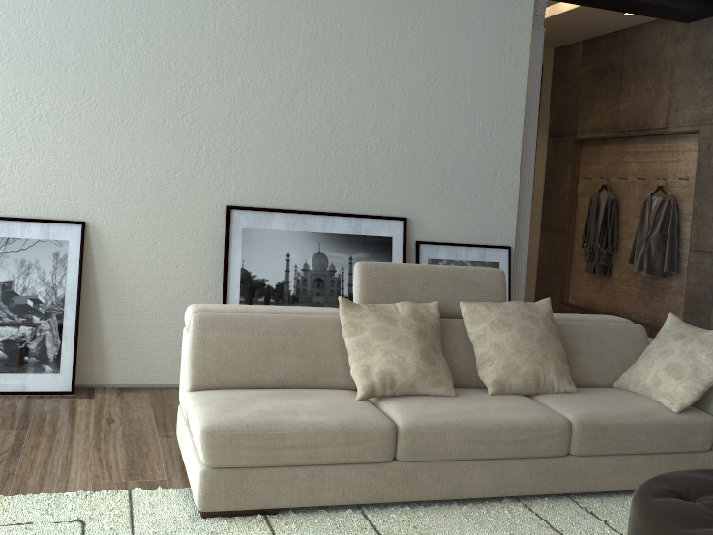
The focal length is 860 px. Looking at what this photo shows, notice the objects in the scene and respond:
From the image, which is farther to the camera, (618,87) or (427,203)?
(618,87)

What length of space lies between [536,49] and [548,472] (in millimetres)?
3669

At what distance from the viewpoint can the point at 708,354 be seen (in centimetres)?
396

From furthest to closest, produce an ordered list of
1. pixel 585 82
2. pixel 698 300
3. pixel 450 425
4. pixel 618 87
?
pixel 585 82 > pixel 618 87 > pixel 698 300 > pixel 450 425

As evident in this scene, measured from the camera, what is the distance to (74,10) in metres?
5.00

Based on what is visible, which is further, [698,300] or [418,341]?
[698,300]

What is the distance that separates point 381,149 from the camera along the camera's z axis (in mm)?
5596

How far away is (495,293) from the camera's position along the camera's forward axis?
4.28 m

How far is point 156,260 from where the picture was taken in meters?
5.28

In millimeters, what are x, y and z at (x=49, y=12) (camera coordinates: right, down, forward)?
(-1754, -1465, 4964)

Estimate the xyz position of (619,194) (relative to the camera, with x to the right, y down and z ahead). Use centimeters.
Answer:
(249, -69, 798)

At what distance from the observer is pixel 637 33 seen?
25.0ft

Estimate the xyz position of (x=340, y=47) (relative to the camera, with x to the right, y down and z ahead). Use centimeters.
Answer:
(-11, -141, 545)

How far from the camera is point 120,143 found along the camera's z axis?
16.9 ft

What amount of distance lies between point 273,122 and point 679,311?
3.87 metres

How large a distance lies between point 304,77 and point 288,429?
277cm

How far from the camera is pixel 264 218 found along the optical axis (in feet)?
17.7

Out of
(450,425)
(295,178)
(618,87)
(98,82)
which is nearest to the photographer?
(450,425)

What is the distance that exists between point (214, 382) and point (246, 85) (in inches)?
89.0

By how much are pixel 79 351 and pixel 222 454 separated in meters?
2.28

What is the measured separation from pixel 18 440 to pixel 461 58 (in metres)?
3.53

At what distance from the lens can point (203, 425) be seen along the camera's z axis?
325cm
